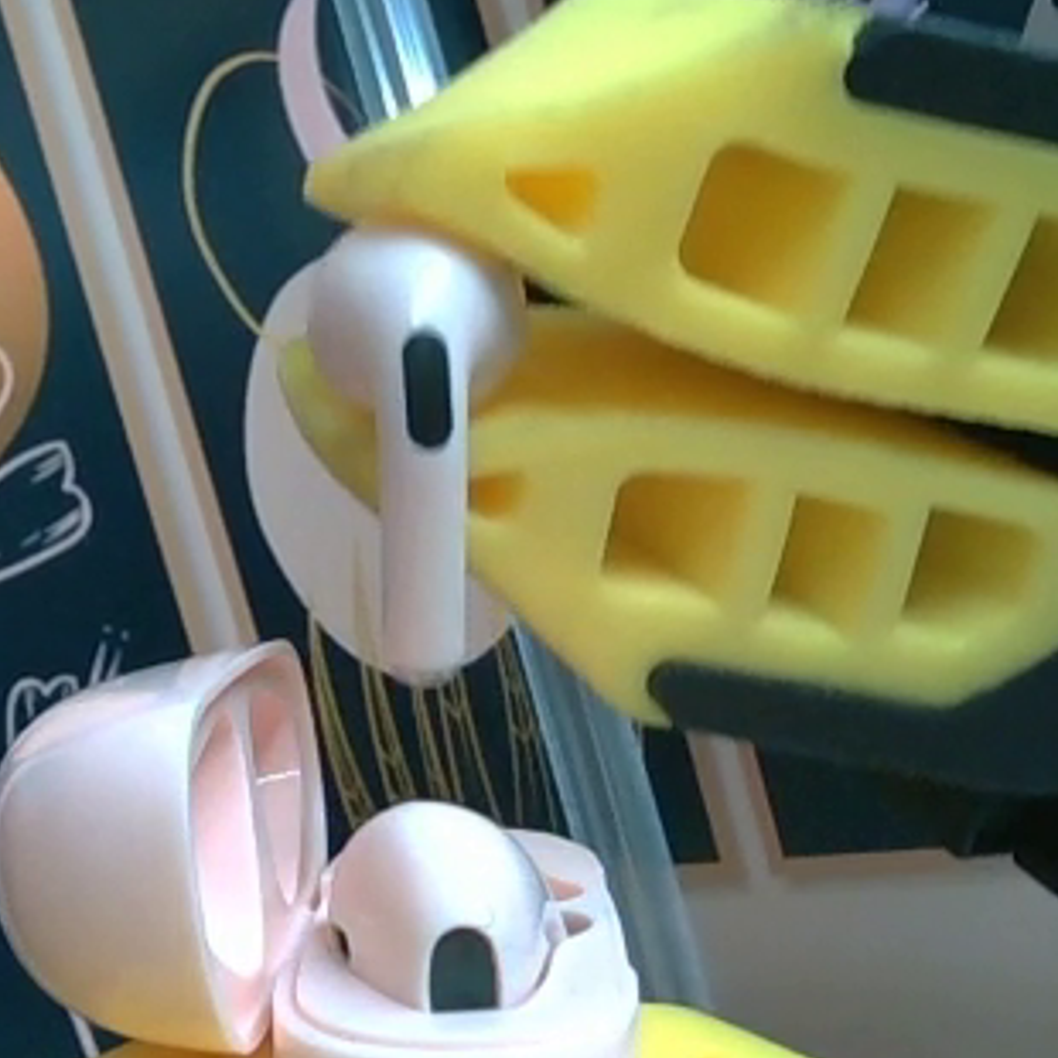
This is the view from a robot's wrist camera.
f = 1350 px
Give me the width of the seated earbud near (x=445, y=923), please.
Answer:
13 millimeters.
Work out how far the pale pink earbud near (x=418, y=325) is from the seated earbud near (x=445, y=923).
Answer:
39 millimeters.
